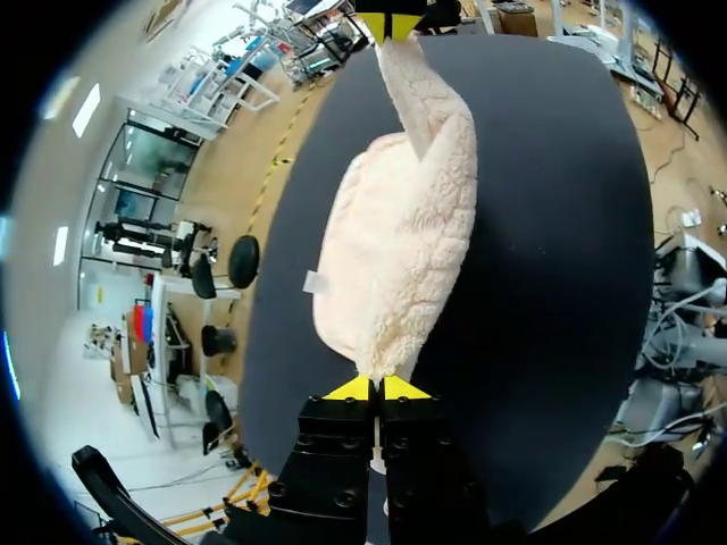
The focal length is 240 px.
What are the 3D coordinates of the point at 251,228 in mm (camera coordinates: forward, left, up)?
(1713, 968, 419)

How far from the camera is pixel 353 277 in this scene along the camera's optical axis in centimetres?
33.0

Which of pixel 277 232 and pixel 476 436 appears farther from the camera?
pixel 277 232

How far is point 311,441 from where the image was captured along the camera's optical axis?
6.7 centimetres

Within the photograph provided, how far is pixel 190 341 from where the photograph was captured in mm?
2037

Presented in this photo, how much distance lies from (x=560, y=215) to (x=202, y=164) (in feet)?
14.100

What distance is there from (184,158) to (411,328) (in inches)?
194.26

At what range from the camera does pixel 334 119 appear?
0.429m

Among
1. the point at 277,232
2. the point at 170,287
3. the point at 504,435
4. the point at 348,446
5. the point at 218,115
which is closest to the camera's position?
the point at 348,446

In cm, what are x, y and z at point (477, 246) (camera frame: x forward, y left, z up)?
(27.6, -12.9, 4.3)

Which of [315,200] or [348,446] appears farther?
[315,200]

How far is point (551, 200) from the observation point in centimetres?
23.2

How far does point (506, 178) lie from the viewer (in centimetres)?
26.3

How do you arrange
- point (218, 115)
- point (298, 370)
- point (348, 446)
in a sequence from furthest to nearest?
point (218, 115) → point (298, 370) → point (348, 446)

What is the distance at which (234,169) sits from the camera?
209.1 cm

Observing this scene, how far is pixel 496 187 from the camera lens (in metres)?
0.269

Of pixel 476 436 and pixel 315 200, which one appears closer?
pixel 476 436

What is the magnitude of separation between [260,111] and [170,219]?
2.692m

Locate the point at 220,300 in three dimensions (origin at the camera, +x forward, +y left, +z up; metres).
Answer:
(1.795, 1.326, -0.166)

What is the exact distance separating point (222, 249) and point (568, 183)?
7.888 feet

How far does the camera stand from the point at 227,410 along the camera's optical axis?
3.452 ft

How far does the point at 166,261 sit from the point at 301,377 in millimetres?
2308

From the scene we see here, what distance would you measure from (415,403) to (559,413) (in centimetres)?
26.9
